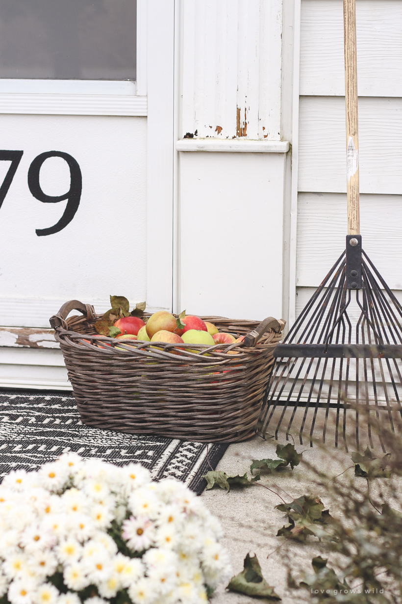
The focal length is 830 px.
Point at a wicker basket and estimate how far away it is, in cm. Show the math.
Location: (167, 378)
Endpoints: (68, 369), (265, 387)
Apparent size = sqrt((265 - 68)**2 + (387 - 369)**2) = 198 px
Physical size ~ 42.5 cm
Distance = focal length * physical size / apparent size = 830 * 42.5 / 198 = 178.2 cm
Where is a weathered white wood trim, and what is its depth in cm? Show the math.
Location: (231, 146)
Endpoints: (176, 144), (288, 147)
Apparent size = sqrt((288 - 176)**2 + (147 - 144)**2) = 112 px
Physical size ~ 27.9 cm
Distance = focal length * physical size / apparent size = 830 * 27.9 / 112 = 206.8 cm
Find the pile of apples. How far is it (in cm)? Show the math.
Location: (172, 330)
Endpoints: (113, 325), (243, 337)
Apparent size = sqrt((243 - 113)**2 + (337 - 325)**2) = 131 px
Physical size ~ 29.5 cm
Distance = focal length * physical size / apparent size = 830 * 29.5 / 131 = 186.9 cm
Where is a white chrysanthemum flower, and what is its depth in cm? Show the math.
Location: (138, 533)
Endpoints: (127, 520), (149, 546)
Apparent size = sqrt((149 - 127)**2 + (546 - 520)**2) = 34 px
Physical size ~ 4.8 cm
Distance = focal length * physical size / apparent size = 830 * 4.8 / 34 = 117.2 cm
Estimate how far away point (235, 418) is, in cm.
178.7
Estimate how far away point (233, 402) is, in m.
1.770
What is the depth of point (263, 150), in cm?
204.7
